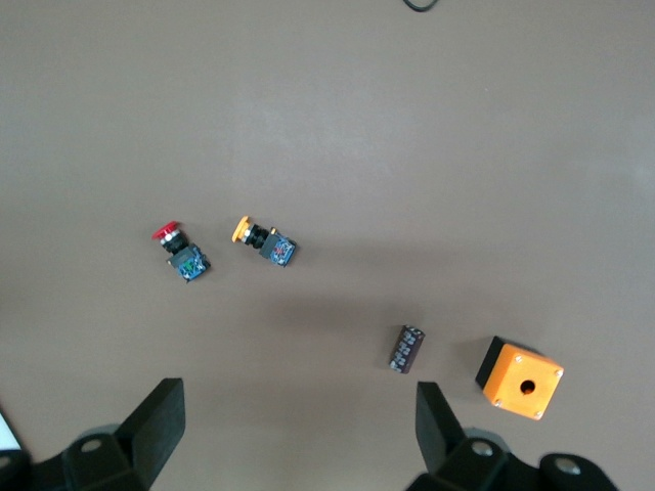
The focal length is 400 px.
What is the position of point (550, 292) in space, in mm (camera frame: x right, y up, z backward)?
(313, -64, -560)

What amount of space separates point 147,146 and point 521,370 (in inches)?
22.51

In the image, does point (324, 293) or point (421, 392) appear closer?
point (421, 392)

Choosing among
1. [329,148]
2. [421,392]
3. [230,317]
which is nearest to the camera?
[421,392]

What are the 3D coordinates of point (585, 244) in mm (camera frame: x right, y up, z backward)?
(359, 3, -550)

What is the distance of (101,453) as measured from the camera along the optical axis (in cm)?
10.4

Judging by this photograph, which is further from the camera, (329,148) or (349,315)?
(349,315)

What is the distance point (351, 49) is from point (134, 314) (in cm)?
46.5

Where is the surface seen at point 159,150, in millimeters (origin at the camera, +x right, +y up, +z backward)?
(-226, 127, -521)

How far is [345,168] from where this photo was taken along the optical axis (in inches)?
20.80

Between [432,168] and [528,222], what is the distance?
0.509 ft

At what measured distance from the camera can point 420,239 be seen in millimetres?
545

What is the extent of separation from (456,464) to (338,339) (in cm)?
47.3

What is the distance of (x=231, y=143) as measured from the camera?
521 millimetres

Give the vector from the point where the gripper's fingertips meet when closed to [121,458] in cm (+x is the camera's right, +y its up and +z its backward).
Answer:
(-4.5, 0.3, 5.9)

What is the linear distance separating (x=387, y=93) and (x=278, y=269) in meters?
0.28

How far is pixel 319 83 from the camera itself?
0.51 meters

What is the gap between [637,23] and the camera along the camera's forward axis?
1.661 ft

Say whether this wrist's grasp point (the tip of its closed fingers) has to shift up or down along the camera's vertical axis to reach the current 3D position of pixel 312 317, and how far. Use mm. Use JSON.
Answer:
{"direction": "down", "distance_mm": 40}

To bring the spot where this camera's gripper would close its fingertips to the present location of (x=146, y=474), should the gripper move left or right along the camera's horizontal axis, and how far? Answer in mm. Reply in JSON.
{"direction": "left", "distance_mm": 46}

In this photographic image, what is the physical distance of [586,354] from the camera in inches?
22.68

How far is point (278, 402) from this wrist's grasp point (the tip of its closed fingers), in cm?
45.3

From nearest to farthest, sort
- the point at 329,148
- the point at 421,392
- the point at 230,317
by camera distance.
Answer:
the point at 421,392 < the point at 329,148 < the point at 230,317

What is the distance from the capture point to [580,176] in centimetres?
53.5

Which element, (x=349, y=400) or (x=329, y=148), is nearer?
(x=329, y=148)

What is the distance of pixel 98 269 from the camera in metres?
0.54

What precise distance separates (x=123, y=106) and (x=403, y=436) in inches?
23.92
